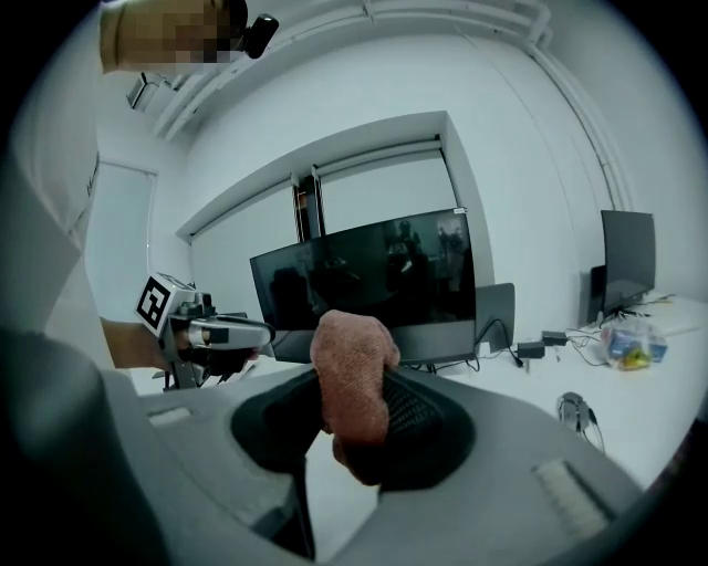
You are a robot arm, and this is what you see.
What's the as-the-crow-flies distance from point (287, 260) to point (481, 243) (cm)? Round it. Write numbers in words.
=> Seventy-four centimetres.
Given point (357, 251) and point (287, 260), return the one closer to the camera.
=> Point (357, 251).
Estimate the distance between the camera and point (423, 221). I need it in cm. Round it. Write numbers in words.
=> Thirty-four centimetres.
Depth of point (481, 243) from the viewer (cm)? Round it. Write numbers in words.
=> Fifty-eight centimetres.
Depth reading at point (249, 190) (cm)? Round it. Write numbers in words.
=> Ninety-two centimetres.
